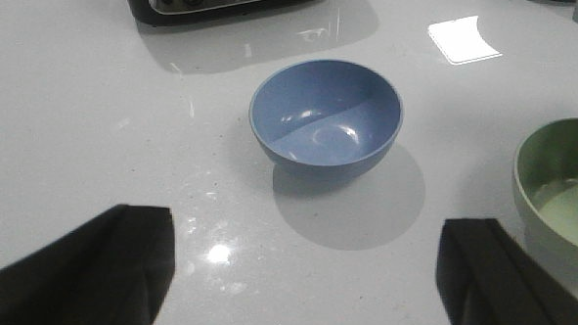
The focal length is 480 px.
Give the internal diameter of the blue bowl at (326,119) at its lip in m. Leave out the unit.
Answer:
0.130
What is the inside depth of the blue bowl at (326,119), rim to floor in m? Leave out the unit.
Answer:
0.052
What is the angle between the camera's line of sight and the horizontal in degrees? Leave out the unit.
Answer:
50
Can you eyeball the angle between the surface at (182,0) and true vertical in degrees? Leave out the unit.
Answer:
16
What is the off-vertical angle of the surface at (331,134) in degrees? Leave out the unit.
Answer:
84
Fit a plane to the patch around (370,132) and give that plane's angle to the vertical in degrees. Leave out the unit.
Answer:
40
